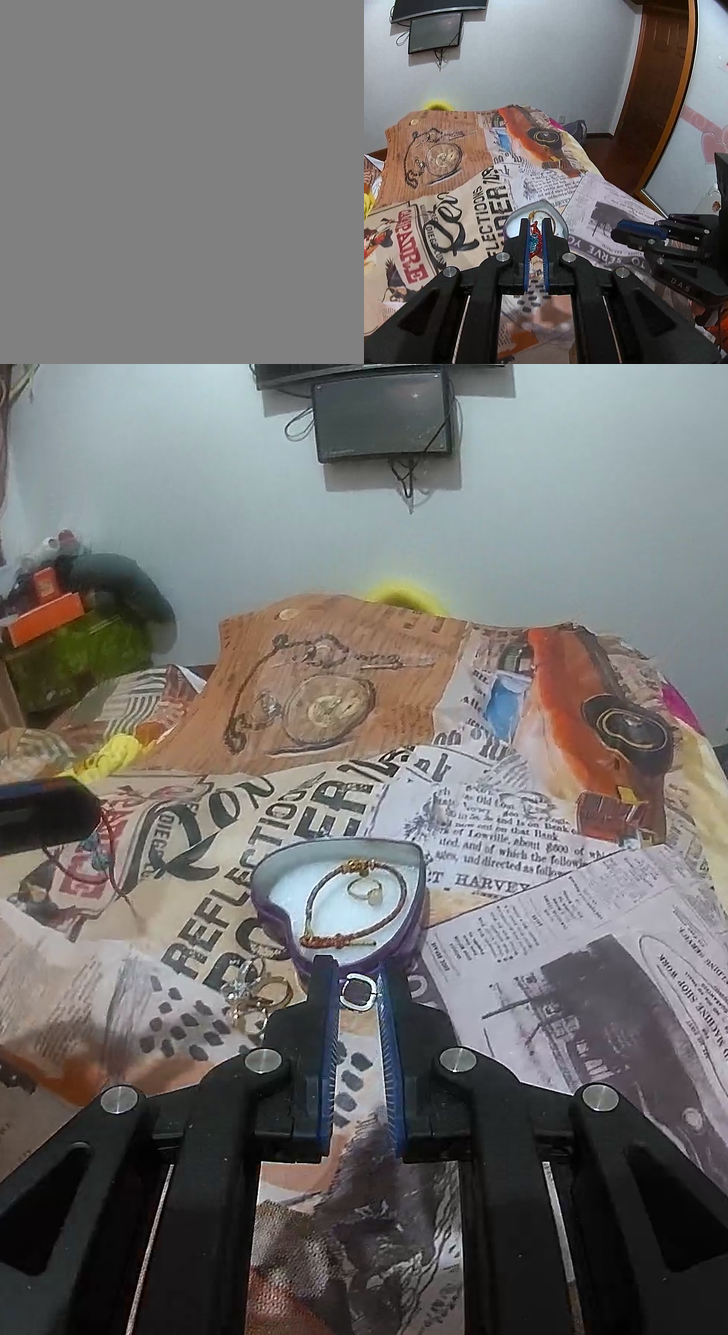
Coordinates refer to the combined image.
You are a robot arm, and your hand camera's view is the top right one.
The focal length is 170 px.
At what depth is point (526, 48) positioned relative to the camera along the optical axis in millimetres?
1085

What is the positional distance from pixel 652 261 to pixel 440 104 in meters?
1.49

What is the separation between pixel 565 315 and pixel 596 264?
101mm

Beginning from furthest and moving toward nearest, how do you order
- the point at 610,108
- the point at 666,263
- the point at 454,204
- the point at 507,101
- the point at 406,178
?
the point at 610,108 → the point at 507,101 → the point at 406,178 → the point at 454,204 → the point at 666,263

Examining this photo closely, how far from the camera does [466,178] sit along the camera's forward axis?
44.9cm

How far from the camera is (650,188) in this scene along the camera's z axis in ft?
3.96

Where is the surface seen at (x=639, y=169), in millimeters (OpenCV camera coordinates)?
(1111, -148, 1829)

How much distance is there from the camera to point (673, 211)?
1038 millimetres

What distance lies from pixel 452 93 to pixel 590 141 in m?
1.61

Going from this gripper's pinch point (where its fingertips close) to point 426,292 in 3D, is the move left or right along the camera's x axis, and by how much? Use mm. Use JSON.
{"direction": "left", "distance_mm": 41}

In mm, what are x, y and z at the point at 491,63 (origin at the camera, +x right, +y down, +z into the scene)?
(-413, -926, 1055)

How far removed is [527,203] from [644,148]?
1901 millimetres

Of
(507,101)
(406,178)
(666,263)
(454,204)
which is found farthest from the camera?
(507,101)

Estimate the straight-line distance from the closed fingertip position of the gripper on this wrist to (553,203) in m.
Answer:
0.21

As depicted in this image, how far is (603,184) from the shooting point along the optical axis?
0.41m

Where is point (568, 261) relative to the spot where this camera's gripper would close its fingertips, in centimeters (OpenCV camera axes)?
(1.8, 0.5, -5.3)

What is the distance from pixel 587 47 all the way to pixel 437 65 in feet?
4.44

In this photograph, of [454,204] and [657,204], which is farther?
[657,204]

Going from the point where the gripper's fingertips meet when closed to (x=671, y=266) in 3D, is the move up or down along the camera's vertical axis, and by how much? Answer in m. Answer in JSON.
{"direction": "down", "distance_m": 0.034}

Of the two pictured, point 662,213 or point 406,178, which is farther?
point 662,213

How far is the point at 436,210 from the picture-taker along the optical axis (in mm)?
281

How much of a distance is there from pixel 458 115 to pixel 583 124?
1245mm

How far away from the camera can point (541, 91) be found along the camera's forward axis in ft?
4.67

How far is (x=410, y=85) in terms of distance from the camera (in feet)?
2.70

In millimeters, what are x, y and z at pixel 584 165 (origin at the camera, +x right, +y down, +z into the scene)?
(153, -68, 669)

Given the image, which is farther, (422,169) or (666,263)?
(422,169)

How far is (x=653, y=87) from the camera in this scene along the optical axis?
141.4 centimetres
